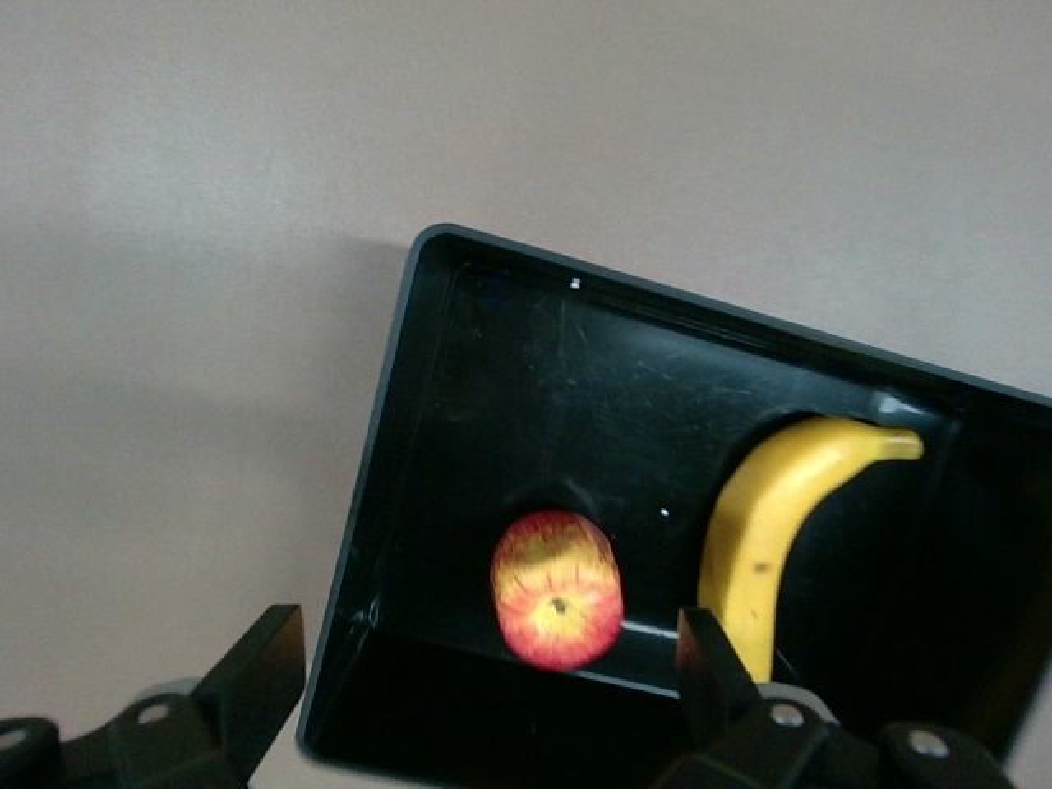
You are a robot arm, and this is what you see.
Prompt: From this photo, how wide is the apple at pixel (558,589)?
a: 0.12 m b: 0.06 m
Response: b

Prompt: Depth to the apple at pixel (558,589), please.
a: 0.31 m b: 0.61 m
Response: a

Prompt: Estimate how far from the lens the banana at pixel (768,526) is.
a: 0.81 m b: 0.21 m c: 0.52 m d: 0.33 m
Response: d

